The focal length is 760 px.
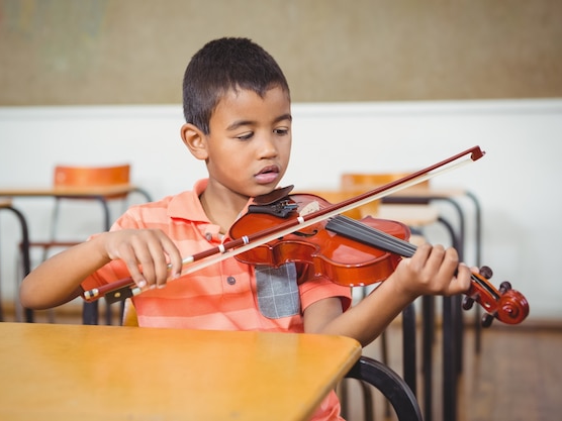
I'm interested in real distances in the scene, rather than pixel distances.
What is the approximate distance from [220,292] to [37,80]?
11.6 ft

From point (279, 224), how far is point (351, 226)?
0.12 metres

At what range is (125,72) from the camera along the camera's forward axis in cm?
426

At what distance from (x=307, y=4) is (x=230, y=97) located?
2.92m

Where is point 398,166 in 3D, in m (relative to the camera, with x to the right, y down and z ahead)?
(0.62, -0.23, 3.98)

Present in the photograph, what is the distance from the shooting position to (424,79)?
3918 mm

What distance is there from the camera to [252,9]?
13.4 ft

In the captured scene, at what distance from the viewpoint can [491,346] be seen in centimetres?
345

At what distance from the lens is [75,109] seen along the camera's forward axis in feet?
14.0

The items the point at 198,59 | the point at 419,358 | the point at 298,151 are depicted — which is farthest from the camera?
the point at 298,151

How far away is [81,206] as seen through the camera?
4.33 metres

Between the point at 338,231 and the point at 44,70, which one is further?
the point at 44,70

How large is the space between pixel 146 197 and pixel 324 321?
9.50 feet

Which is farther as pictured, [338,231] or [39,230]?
[39,230]

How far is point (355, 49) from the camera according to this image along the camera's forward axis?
3.99 meters

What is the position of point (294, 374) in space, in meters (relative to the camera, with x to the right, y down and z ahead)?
(0.01, 0.14, 0.66)

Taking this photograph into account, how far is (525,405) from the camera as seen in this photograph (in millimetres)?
2604

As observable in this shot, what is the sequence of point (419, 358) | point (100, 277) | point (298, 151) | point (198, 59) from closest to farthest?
point (100, 277) → point (198, 59) → point (419, 358) → point (298, 151)

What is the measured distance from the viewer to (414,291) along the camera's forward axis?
93cm

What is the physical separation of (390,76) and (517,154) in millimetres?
760

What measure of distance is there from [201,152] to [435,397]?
173 centimetres

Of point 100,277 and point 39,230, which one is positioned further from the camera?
point 39,230

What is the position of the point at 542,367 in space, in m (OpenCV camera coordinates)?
(1.07, 0.64, 3.09)
